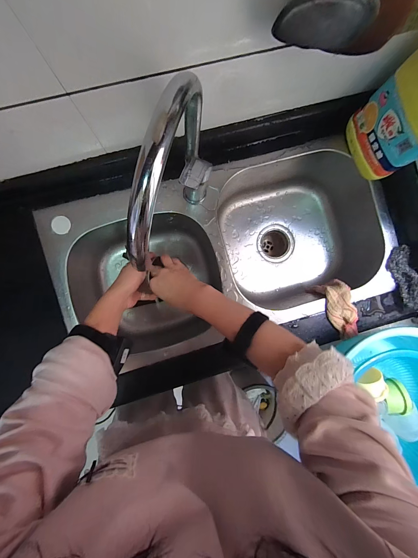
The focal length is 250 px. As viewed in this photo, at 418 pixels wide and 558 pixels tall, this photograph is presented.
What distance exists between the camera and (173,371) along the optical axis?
2.415 ft

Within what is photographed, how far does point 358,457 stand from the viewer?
21.3 centimetres

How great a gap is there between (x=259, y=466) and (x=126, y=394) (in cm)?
54.8

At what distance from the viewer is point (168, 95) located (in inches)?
8.88

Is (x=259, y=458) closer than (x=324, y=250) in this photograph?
Yes

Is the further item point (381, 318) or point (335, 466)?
point (381, 318)

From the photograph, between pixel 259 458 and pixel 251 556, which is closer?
pixel 251 556

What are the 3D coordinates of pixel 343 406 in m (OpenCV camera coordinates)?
(0.139, 0.131, 0.258)

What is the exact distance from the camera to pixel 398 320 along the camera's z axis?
1.936 ft

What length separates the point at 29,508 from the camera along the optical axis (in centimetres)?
20.5

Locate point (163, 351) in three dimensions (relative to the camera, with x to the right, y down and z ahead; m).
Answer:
(-0.098, 0.155, 0.537)

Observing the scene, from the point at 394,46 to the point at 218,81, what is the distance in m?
0.355

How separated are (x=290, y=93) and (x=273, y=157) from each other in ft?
0.643

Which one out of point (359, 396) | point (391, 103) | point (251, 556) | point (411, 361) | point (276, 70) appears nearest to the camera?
point (251, 556)

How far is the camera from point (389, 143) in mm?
456

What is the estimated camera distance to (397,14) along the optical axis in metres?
0.256

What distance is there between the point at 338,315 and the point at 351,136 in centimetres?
38.3

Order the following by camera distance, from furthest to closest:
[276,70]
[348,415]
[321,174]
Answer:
[321,174] > [276,70] > [348,415]

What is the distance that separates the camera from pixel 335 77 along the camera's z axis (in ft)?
1.776

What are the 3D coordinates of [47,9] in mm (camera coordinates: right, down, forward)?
(-154, -256, 238)

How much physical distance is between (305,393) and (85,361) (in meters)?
0.271

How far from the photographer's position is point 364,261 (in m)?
0.668

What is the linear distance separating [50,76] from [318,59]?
0.544m
